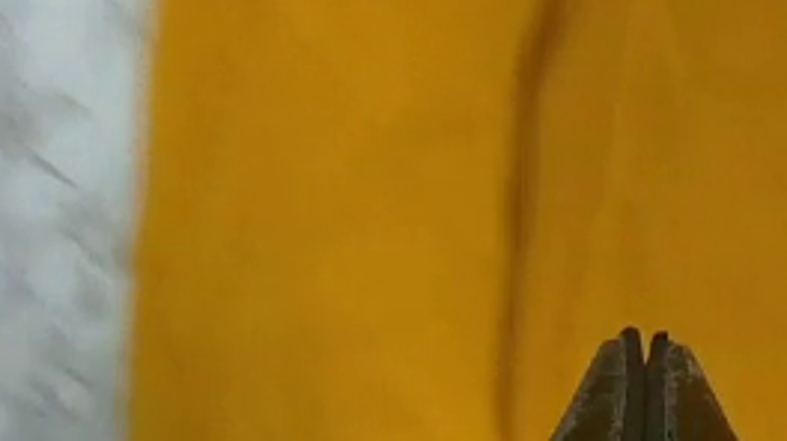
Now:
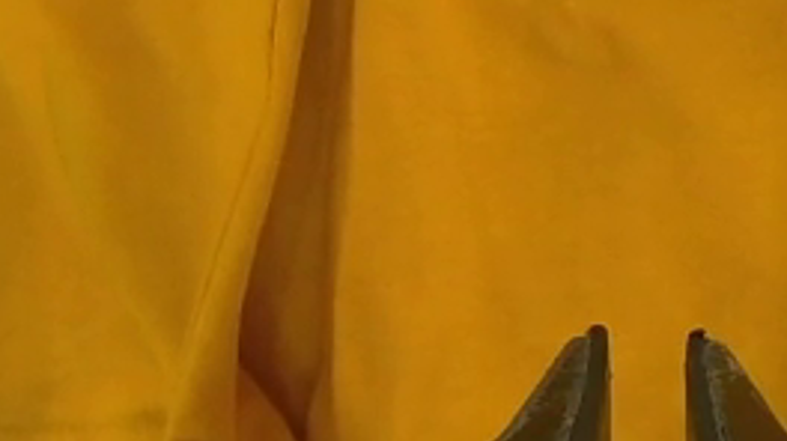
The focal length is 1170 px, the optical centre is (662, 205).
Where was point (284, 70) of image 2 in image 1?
out of view
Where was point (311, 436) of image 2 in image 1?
out of view
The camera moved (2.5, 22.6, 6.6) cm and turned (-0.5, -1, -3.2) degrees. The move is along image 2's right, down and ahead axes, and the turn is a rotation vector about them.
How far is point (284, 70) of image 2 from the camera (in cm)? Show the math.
In image 1: out of view, so can't triangulate
Depth ≈ 21.1 cm
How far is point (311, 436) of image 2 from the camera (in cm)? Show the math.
In image 1: out of view, so can't triangulate
Depth ≈ 22.0 cm
